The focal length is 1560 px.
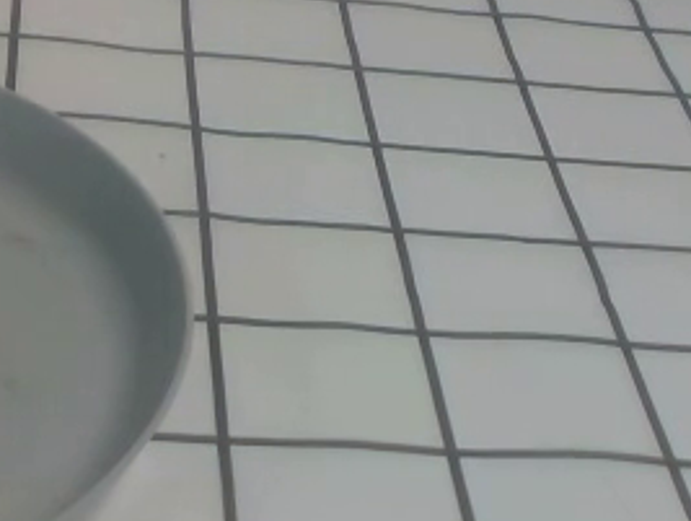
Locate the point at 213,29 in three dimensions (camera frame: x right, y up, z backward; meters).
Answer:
(-0.038, 0.066, -0.459)

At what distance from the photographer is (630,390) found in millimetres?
353

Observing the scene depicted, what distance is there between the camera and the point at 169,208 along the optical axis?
15.11 inches

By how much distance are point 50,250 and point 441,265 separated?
3.70 inches

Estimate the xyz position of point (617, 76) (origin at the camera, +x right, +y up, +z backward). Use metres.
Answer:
(0.079, 0.053, -0.474)

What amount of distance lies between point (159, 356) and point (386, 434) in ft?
0.166

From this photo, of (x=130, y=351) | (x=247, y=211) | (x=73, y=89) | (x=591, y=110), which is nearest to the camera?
(x=130, y=351)

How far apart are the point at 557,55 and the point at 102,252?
181mm

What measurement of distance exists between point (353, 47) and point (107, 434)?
0.189 metres

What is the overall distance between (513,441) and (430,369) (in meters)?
0.027

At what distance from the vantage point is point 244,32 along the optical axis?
46.2 centimetres

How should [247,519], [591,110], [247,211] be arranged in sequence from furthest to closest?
[591,110] → [247,211] → [247,519]

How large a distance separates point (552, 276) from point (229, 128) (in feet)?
0.313

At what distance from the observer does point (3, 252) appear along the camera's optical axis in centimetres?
35.2

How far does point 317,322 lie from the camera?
1.167 feet

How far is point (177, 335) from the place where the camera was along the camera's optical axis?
0.321 metres

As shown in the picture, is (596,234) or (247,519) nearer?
(247,519)

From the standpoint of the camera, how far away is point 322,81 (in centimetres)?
44.6

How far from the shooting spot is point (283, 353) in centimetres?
34.5

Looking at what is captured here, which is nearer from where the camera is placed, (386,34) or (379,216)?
(379,216)

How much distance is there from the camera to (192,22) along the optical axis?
46.2 centimetres

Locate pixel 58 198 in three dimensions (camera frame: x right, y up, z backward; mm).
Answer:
(-67, 14, -365)

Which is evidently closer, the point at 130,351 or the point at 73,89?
the point at 130,351
